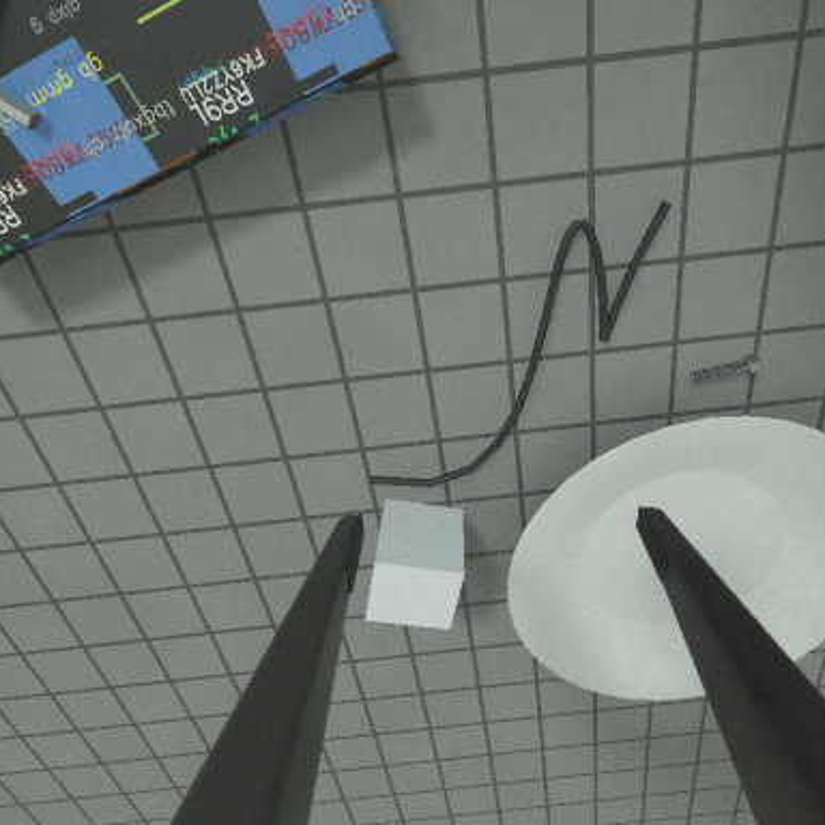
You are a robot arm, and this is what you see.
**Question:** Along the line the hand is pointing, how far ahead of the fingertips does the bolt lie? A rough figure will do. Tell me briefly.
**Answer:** 112 millimetres from the fingertips.

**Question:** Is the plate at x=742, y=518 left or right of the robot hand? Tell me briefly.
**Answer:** Should be right.

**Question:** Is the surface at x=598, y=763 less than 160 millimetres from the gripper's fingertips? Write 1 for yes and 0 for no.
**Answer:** 0

